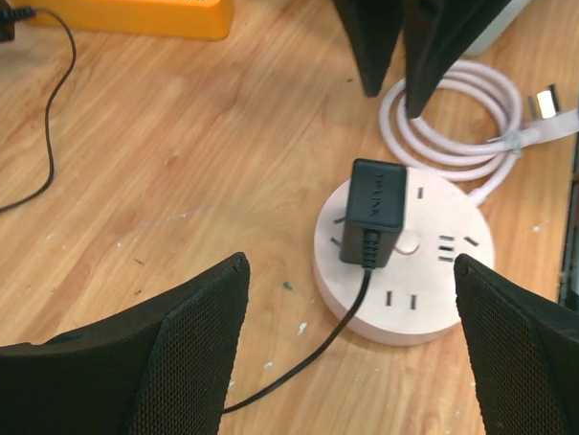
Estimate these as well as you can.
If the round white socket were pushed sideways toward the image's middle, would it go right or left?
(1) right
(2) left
2
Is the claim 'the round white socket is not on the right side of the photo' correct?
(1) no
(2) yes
1
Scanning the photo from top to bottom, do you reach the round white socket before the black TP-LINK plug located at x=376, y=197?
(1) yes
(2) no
2
